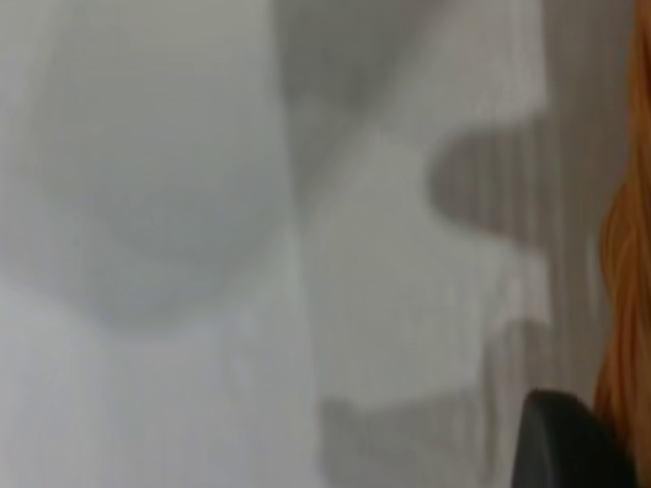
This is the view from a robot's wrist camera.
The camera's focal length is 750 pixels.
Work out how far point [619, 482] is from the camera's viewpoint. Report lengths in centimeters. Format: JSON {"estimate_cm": 9.6}
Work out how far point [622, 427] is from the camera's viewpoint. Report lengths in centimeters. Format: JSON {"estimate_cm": 11.1}
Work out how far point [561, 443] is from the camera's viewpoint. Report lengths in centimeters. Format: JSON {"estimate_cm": 10.6}
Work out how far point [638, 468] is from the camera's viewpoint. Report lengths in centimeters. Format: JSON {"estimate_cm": 10.2}
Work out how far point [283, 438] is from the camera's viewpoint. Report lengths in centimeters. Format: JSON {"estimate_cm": 21.3}
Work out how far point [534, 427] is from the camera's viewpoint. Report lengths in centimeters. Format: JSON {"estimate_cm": 11.6}
